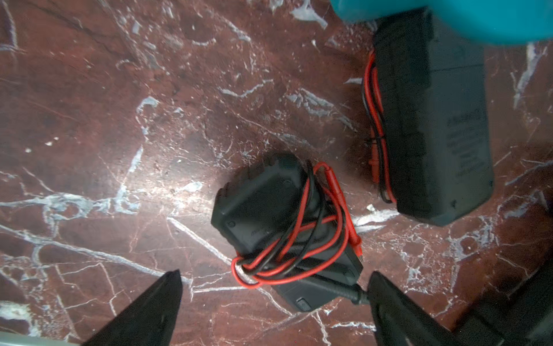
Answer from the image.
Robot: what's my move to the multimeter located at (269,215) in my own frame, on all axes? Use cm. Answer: 0.2 cm to the left; 1.1 cm up; 3.4 cm forward
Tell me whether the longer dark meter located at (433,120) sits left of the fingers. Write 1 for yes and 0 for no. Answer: 0
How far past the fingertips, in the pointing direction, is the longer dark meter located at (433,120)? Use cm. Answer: about 4.3 cm
